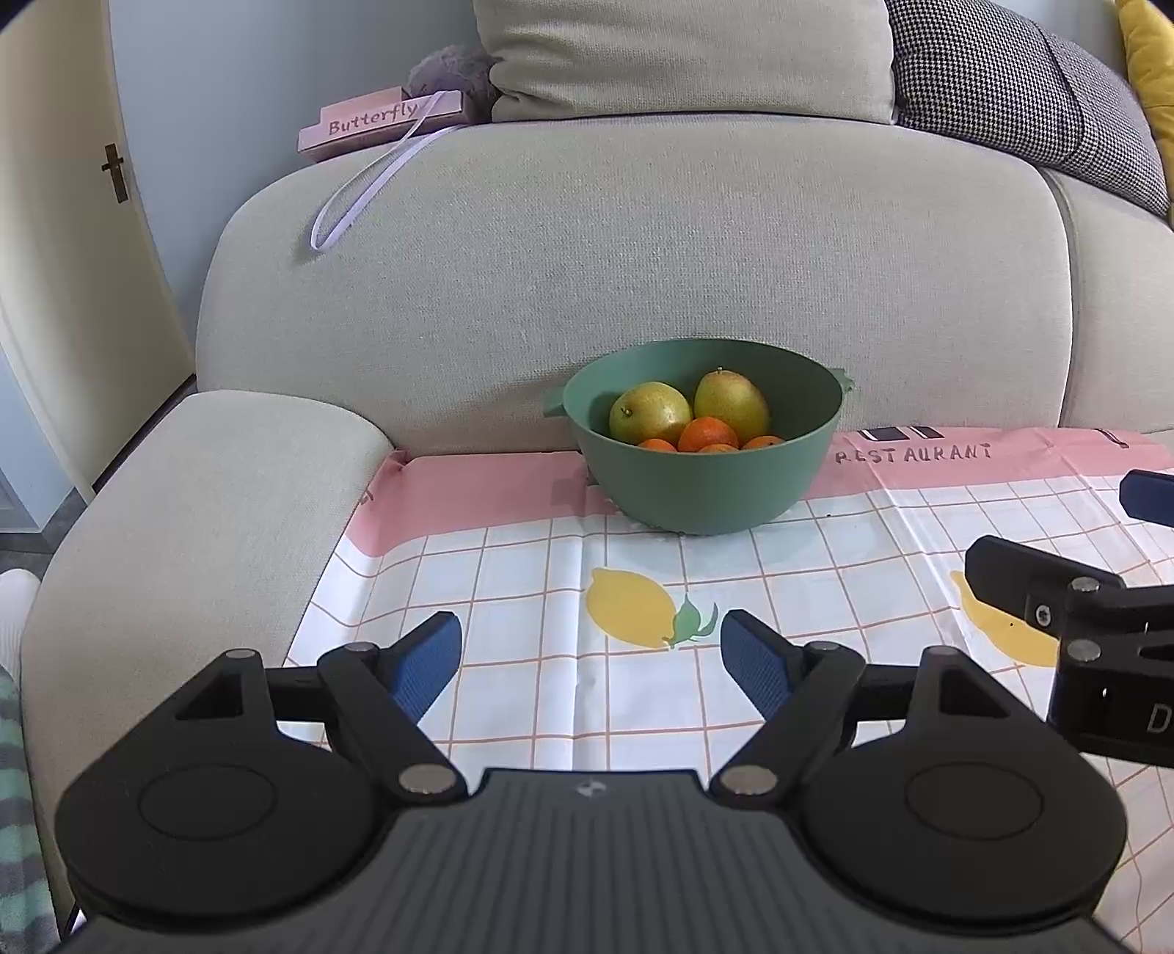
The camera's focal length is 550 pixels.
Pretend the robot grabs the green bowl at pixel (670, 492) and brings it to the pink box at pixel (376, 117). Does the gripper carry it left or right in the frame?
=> left
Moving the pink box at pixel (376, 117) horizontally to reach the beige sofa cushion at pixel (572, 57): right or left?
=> right
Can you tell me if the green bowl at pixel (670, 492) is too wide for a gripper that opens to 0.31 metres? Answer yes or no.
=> no
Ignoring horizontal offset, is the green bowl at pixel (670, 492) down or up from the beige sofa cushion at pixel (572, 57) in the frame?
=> down
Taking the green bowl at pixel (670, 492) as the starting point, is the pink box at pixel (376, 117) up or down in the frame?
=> up
